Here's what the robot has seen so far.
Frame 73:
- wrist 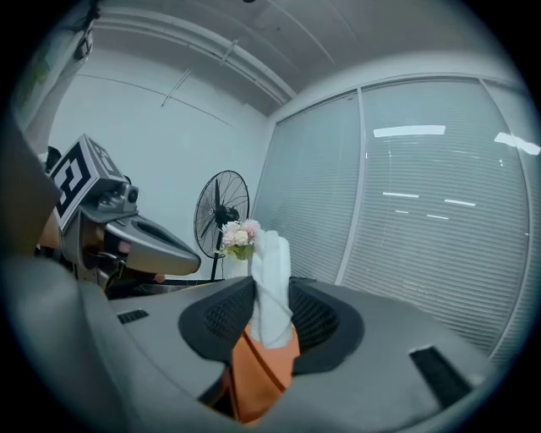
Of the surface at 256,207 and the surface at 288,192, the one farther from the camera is the surface at 256,207.
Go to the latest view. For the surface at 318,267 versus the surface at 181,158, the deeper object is the surface at 181,158.
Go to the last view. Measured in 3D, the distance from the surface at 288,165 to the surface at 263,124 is 4 ft.
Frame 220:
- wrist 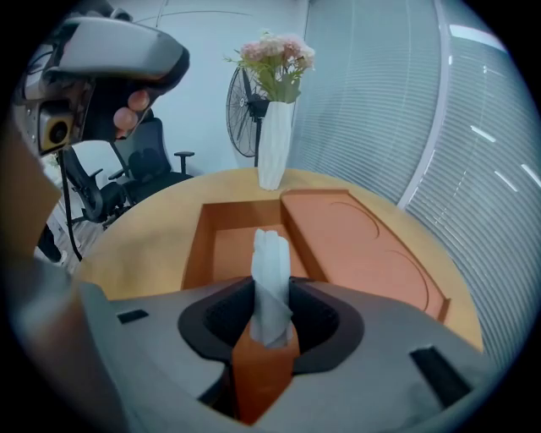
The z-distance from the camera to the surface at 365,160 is 2 ft.
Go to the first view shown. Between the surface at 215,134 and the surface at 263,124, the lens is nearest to the surface at 215,134.
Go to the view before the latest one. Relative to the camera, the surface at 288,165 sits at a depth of 4 ft.
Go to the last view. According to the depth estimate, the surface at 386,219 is 1 ft from the camera.
